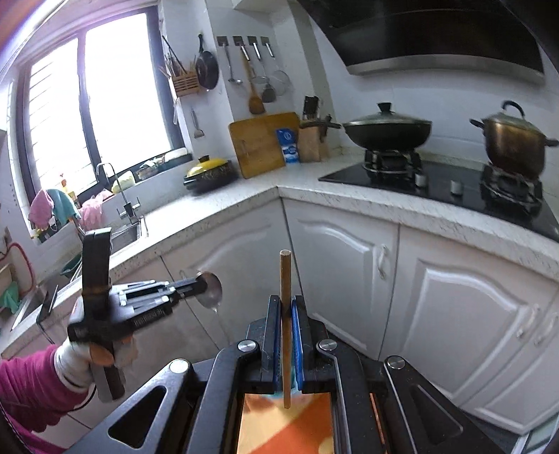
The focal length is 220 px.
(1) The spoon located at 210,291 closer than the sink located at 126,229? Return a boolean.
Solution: true
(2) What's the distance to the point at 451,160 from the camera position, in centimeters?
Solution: 67.1 cm
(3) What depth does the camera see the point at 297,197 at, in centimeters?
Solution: 69.6 cm
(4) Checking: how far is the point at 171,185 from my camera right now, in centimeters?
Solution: 104.5 cm
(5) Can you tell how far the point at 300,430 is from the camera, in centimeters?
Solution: 26.5 cm
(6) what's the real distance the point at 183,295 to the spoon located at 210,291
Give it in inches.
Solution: 1.8 in
